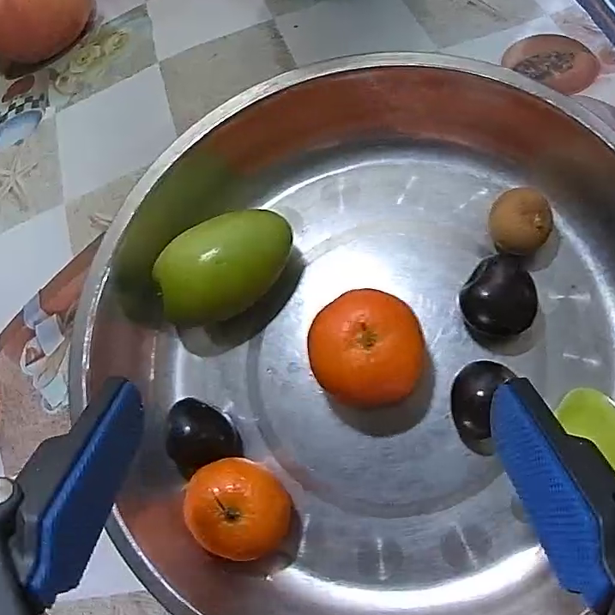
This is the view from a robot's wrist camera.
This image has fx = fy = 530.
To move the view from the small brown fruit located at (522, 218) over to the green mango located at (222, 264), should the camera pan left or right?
Left.
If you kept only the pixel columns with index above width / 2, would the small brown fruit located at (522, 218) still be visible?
Yes.
